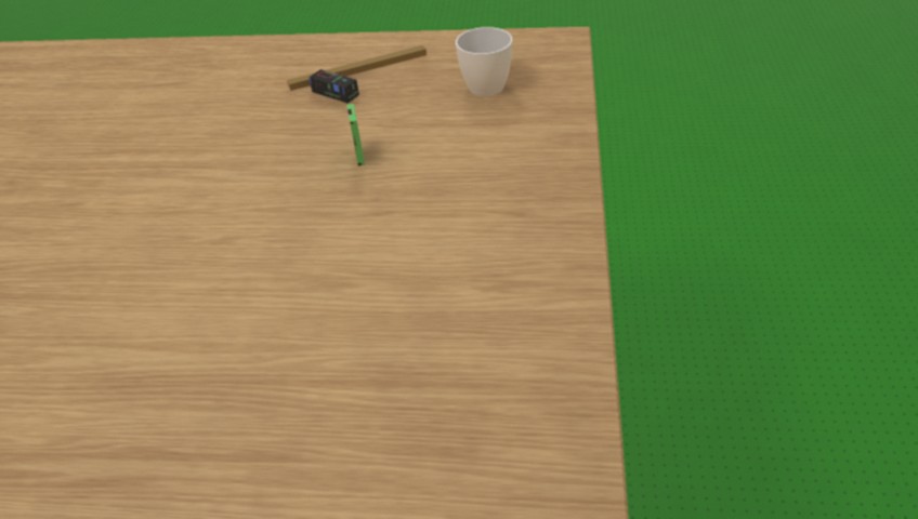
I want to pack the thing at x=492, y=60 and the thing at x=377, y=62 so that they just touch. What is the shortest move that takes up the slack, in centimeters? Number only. 9.2
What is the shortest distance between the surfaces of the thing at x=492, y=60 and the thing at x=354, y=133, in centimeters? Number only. 15.3
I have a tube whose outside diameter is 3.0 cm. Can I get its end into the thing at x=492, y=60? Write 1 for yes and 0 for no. 1
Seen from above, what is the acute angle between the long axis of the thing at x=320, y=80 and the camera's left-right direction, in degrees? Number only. 34
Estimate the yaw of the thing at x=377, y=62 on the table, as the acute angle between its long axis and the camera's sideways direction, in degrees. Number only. 23
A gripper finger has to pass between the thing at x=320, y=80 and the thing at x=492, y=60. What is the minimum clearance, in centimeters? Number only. 12.7
